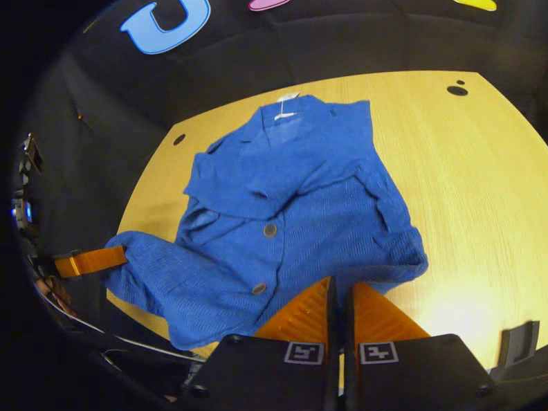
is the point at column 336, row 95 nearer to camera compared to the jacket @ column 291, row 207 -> nope
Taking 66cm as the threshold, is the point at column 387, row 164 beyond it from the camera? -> nope
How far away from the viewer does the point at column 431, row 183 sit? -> 26.5cm
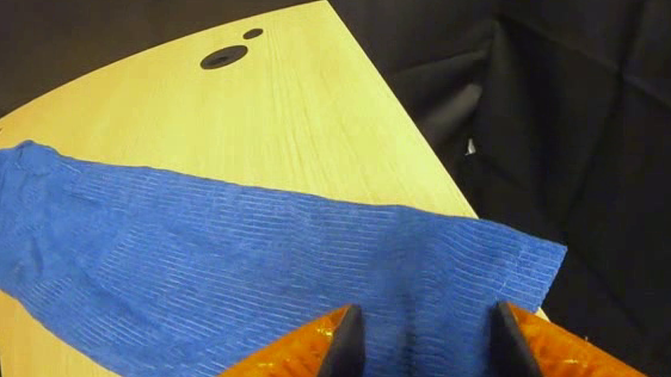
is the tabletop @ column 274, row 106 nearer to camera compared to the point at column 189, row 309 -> nope
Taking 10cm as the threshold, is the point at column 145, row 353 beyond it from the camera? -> yep
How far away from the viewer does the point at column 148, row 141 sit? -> 29.0cm
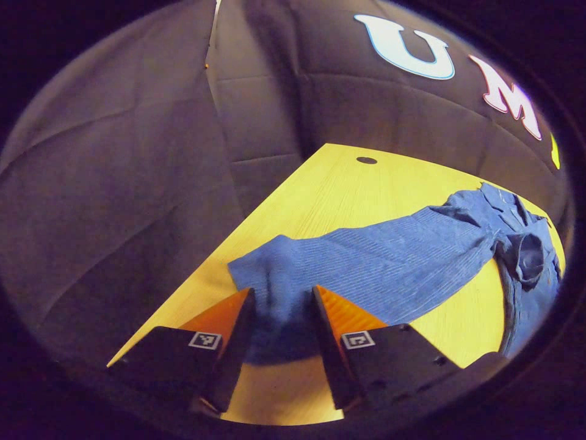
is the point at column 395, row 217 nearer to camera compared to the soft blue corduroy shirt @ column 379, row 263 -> nope
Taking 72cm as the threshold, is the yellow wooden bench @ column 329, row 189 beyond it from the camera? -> nope
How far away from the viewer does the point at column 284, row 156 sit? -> 70.1cm
